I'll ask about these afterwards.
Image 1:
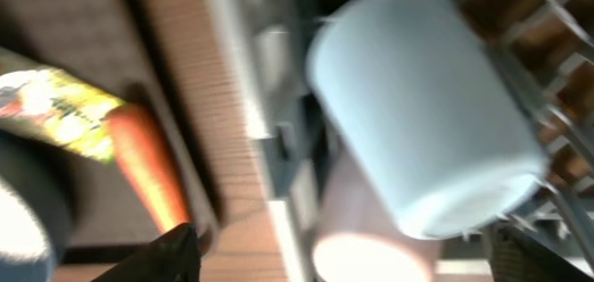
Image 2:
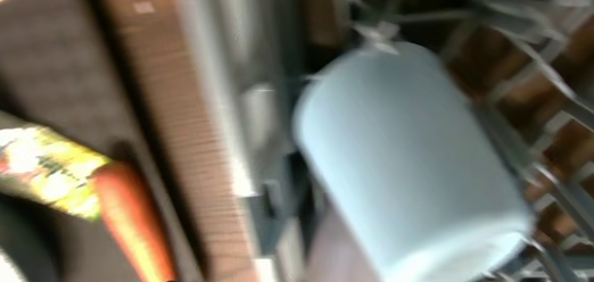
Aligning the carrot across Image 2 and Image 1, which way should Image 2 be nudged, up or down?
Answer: up
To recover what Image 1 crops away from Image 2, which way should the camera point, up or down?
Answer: up
